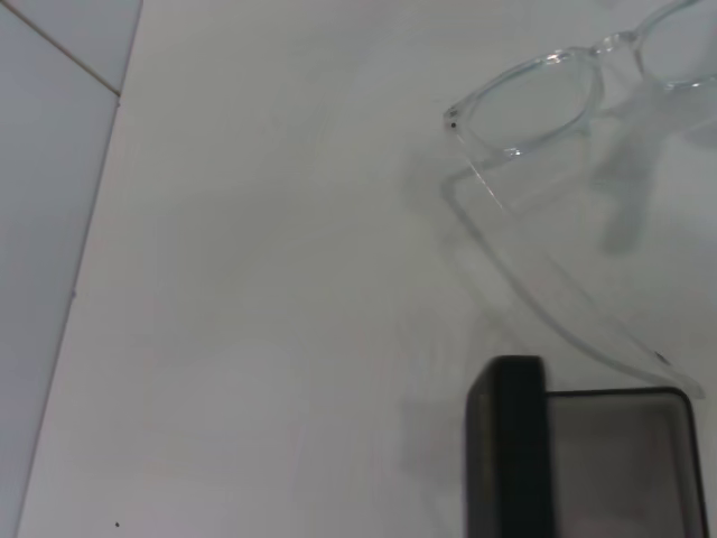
Input: Could you figure out which of the point at (x=119, y=237) and the point at (x=551, y=176) is farther away?
Output: The point at (x=119, y=237)
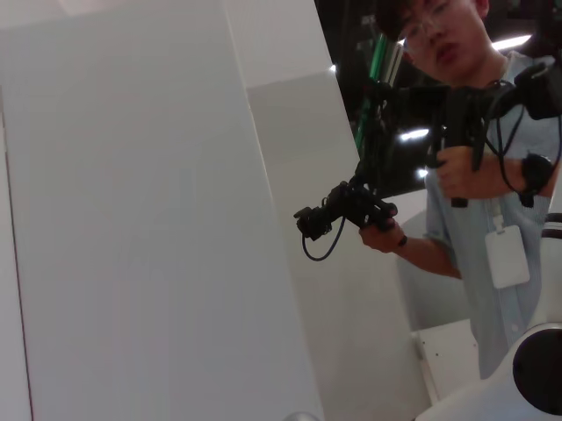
Input: Could you figure out which of the point at (x=379, y=271) and the point at (x=117, y=124) is farther away?
Output: The point at (x=379, y=271)
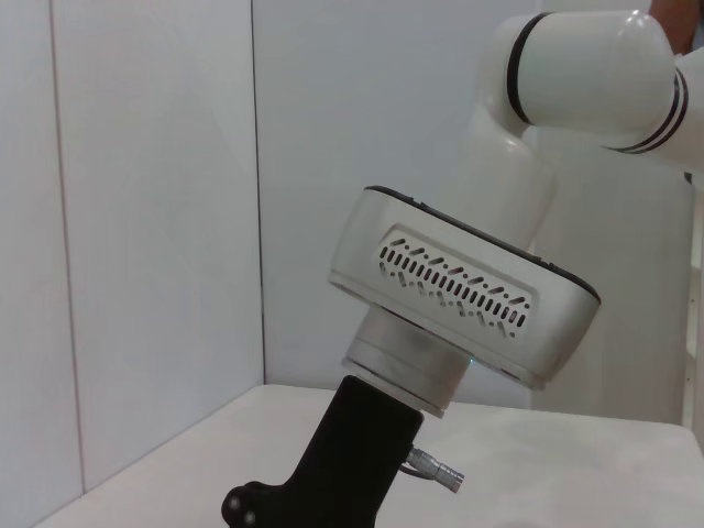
Input: Could you figure out which of the point at (x=74, y=178) and the point at (x=337, y=174) is farther away?
Output: The point at (x=337, y=174)
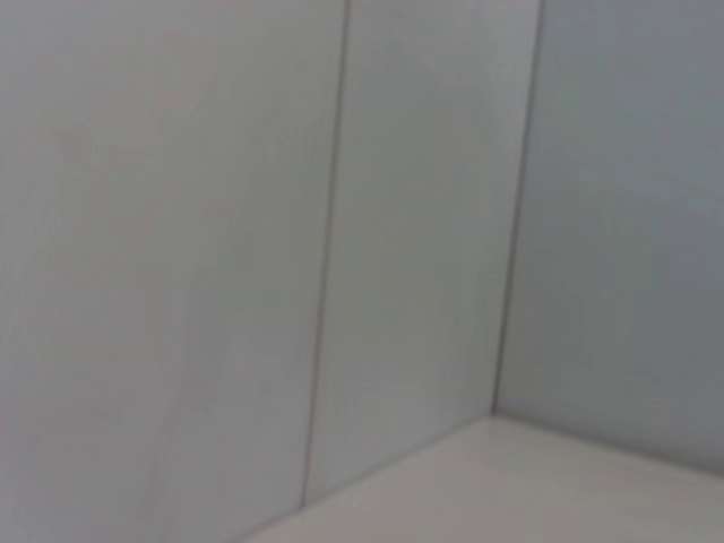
Input: Could you figure out which of the point at (x=294, y=186) and the point at (x=364, y=307) is farther away?
Output: The point at (x=364, y=307)
